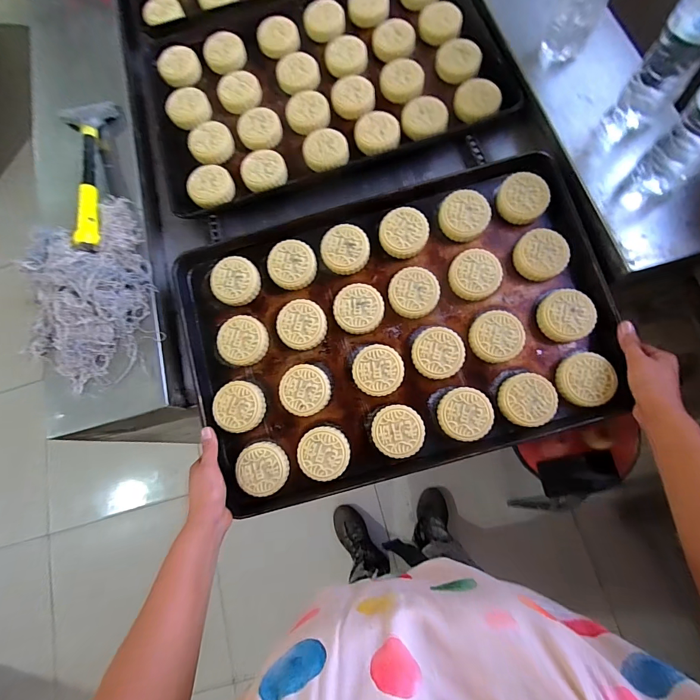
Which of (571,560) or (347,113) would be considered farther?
(571,560)

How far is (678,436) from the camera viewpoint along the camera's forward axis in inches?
15.75

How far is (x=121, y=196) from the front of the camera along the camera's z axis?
0.595m

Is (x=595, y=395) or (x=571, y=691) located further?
(x=595, y=395)

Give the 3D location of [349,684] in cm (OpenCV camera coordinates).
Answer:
(0.0, 21.4, 23.7)

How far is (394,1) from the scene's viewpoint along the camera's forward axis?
695 mm

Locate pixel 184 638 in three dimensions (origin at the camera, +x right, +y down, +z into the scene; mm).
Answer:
(-165, 286, 367)

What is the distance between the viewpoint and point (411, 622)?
28.0 cm

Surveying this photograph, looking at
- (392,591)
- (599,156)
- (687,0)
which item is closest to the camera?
(392,591)

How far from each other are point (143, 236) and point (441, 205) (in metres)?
0.464

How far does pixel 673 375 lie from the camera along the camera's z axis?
447 millimetres

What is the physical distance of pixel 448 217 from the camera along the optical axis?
0.549 meters

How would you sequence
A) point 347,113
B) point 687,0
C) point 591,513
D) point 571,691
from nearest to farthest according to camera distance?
point 571,691 < point 687,0 < point 347,113 < point 591,513

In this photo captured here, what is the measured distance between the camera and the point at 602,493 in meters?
1.178

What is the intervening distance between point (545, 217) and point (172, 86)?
0.713 meters

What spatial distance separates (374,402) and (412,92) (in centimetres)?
53.7

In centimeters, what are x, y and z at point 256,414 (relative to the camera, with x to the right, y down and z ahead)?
(-13.3, 9.1, 52.4)

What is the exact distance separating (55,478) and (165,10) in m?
1.590

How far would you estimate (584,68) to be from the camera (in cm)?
57.8

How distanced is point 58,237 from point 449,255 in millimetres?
584

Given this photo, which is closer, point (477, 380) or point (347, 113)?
point (477, 380)

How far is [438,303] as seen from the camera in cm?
55.4

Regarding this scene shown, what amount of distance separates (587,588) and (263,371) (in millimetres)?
1313
